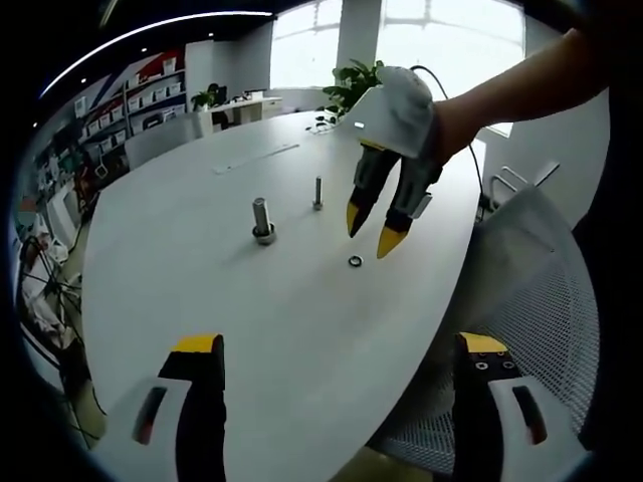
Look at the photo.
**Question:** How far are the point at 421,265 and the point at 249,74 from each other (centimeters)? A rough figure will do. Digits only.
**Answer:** 518

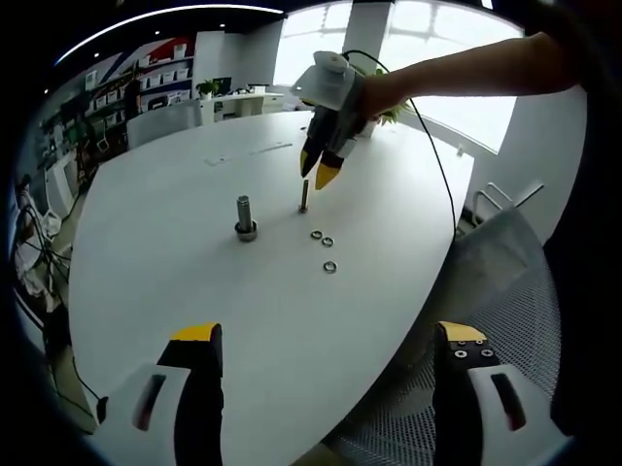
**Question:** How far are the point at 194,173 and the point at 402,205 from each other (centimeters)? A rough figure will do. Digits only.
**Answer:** 52

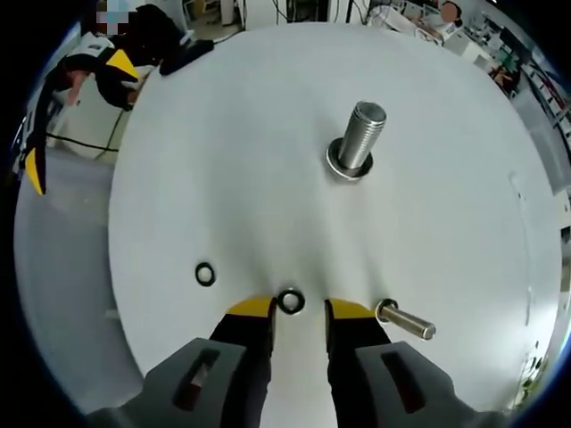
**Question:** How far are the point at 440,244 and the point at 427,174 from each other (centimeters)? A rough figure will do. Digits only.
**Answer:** 7

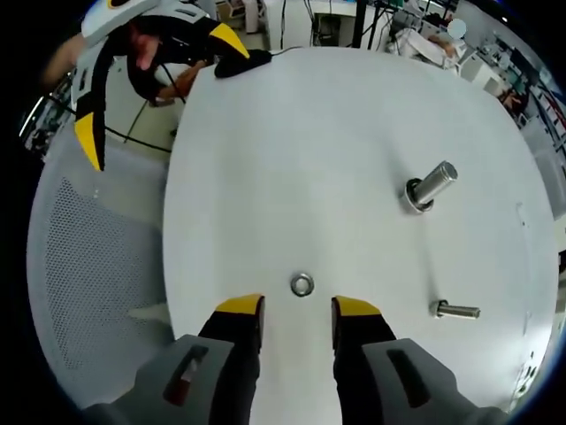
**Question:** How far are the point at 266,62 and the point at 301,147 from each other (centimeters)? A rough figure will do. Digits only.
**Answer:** 22

